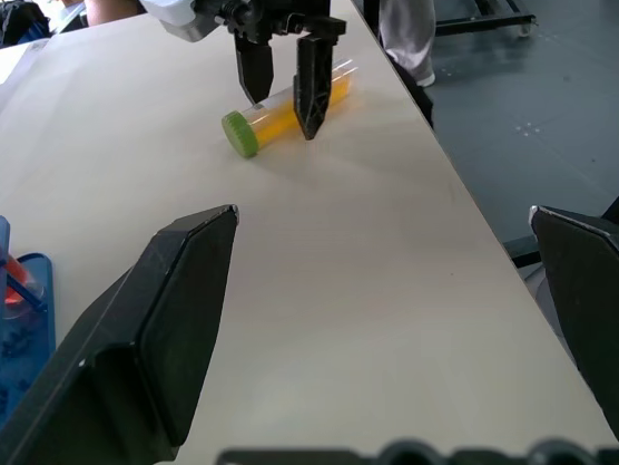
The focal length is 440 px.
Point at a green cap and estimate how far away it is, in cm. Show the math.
Pixel: (239, 133)
Edge pixels: (229, 113), (251, 157)
Span in the image = sqrt((251 - 229)**2 + (157 - 113)**2) = 49 px
Real span ~ 3.7 cm
Distance from the camera = focal length * real span / span in the image = 440 * 3.7 / 49 = 33.2 cm
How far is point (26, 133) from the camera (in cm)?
44.1
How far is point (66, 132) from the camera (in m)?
0.427
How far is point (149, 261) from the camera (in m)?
0.071
